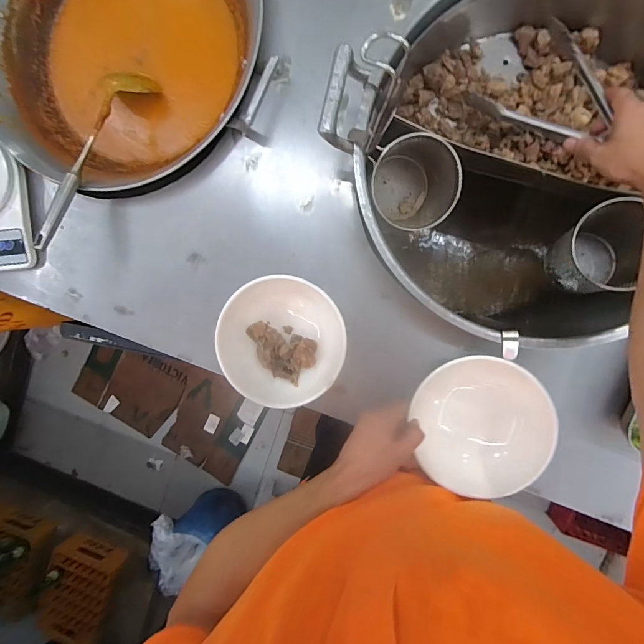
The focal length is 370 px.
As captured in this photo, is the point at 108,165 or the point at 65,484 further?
the point at 65,484

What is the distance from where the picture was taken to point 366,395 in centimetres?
59.0

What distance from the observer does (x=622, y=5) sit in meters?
0.528

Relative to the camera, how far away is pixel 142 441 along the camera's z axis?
1780mm

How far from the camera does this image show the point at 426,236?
74.0 centimetres

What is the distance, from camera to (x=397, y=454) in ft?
1.474

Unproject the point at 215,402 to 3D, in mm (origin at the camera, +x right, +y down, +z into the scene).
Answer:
(-476, 359, 1652)

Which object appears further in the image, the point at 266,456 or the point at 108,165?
the point at 266,456

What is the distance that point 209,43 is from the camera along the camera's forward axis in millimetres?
622

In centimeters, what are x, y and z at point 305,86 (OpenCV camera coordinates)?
(-2.5, -35.9, 56.2)

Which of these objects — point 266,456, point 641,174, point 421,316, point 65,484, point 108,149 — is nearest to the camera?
point 641,174

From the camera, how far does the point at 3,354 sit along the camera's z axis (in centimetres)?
170.8

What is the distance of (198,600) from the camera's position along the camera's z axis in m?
0.383

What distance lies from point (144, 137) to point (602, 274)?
2.725 feet

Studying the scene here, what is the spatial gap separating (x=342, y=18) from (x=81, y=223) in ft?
1.745

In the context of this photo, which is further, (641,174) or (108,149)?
(108,149)

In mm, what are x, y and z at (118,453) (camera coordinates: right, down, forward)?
(-991, 637, 1791)

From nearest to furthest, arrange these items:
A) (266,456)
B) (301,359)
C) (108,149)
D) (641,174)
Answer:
(641,174) → (301,359) → (108,149) → (266,456)

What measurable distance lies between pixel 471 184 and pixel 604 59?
24.3 centimetres

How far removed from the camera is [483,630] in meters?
0.218

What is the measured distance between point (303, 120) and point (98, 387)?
5.532 ft

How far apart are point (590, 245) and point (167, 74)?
2.519 ft

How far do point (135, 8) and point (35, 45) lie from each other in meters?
0.219
